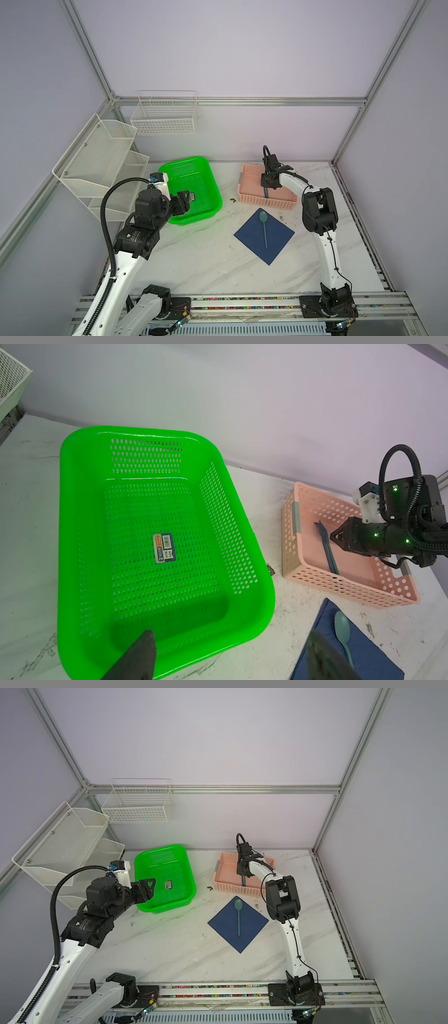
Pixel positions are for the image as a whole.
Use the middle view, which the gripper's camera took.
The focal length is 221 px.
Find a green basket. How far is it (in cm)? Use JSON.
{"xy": [64, 495], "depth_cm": 29.5}
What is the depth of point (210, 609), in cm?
37.6
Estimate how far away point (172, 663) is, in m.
0.24
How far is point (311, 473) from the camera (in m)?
0.68
